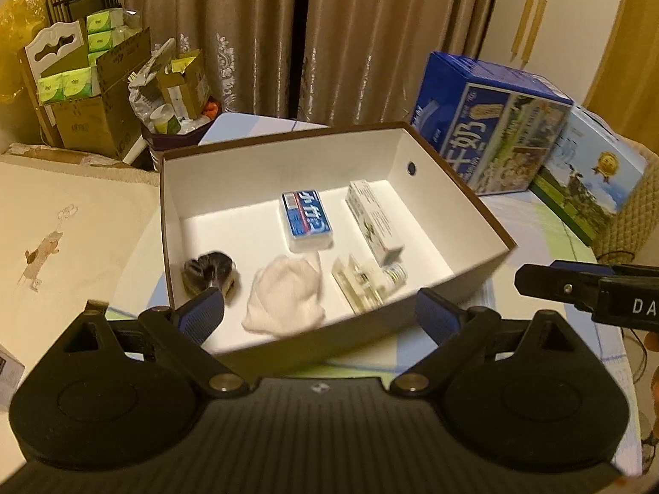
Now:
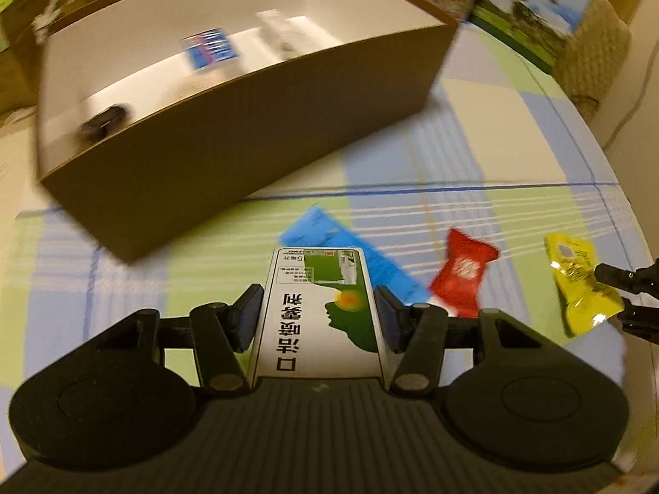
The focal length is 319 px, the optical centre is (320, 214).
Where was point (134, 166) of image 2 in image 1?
[257, 357]
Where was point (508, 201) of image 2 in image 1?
hidden
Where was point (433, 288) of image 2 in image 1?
hidden
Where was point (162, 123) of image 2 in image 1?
[287, 342]
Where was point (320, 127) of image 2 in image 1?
[388, 328]
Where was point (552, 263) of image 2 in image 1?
hidden
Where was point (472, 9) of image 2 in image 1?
[533, 178]
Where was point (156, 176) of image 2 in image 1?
[268, 360]
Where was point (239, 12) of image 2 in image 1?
[333, 173]
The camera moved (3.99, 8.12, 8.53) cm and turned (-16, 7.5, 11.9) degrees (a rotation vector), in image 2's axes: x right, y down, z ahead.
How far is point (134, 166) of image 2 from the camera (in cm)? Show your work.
Same point in image 1: (257, 357)
Lens distortion: too large to triangulate
Estimated depth ≈ 14.9 cm
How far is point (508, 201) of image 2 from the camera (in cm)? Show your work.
Same point in image 1: hidden, so can't triangulate
Estimated depth ≈ 28.1 cm
